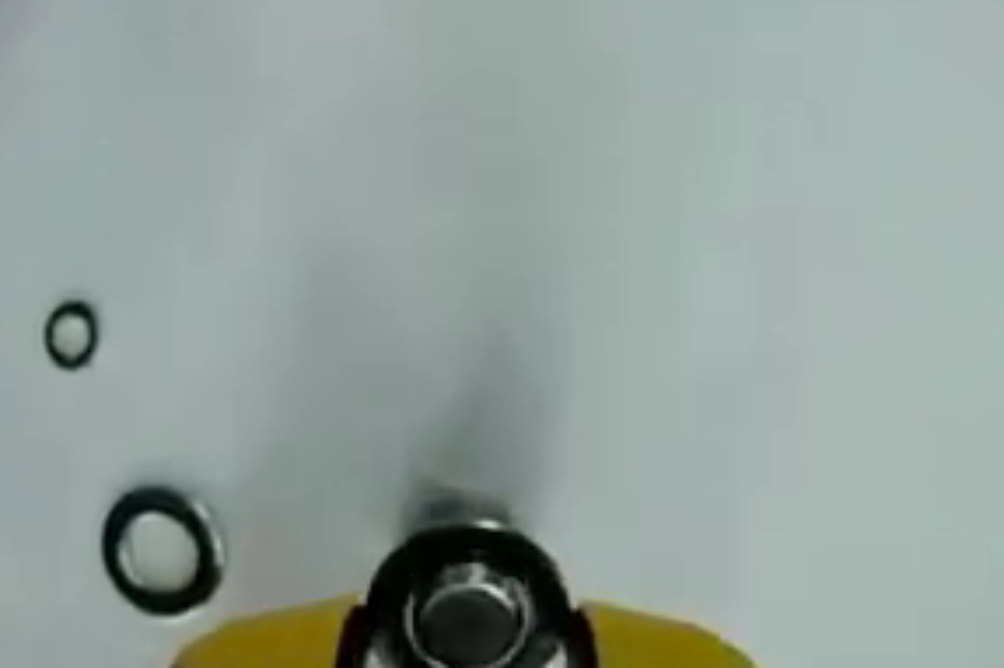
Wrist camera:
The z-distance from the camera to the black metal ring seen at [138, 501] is 17.9cm.
